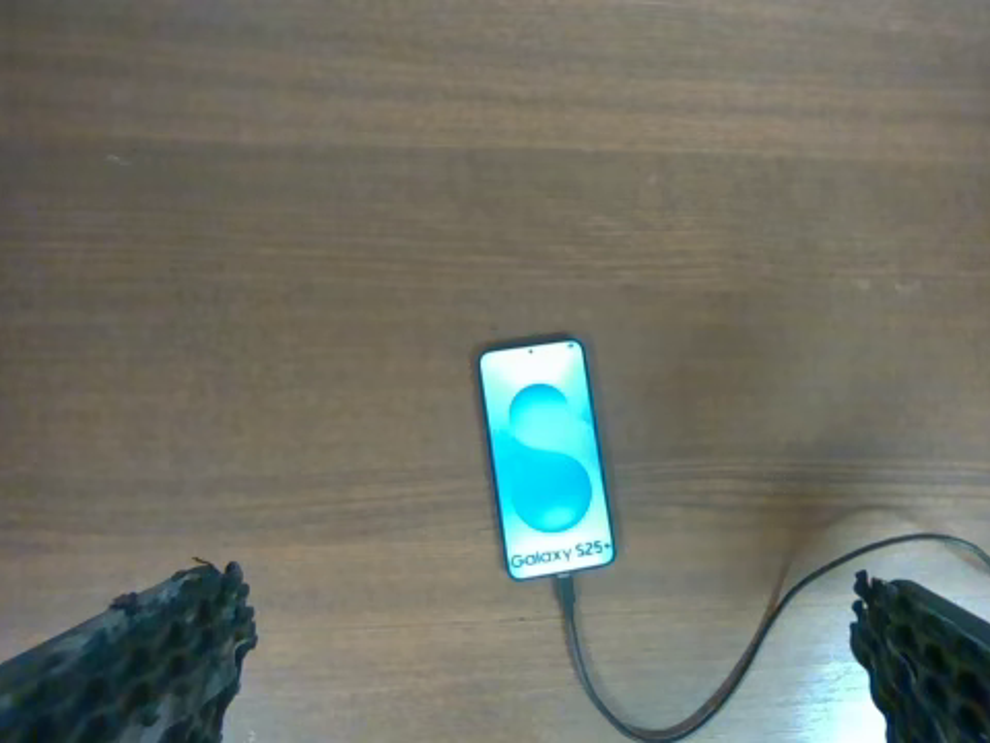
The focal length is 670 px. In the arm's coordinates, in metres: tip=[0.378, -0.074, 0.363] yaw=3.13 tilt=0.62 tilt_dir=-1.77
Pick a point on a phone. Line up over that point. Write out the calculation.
Phone: at (549, 481)
Where the gripper would land: (491, 501)
Gap right in the picture ≈ 0.039 m
Gap up in the picture ≈ 0.014 m
Picture right, in the arm's axes = (cos(yaw), sin(yaw)) = (cos(3.13), sin(3.13)) = (-1.000, 0.012)
Picture up, in the arm's axes = (-sin(yaw), cos(yaw)) = (-0.012, -1.000)
Move = gap right × picture right + gap up × picture up = 0.039 × (-1.000, 0.012) + 0.014 × (-0.012, -1.000) = (-0.039, -0.014) m
New position = tip + move = (0.378, -0.074) + (-0.039, -0.014) = (0.339, -0.088) m
Length of the move = √((-0.039)² + (-0.014)²) = 0.041 m
Already lined up (within 0.02 m)? 0.041 ≥ 0.02, so no
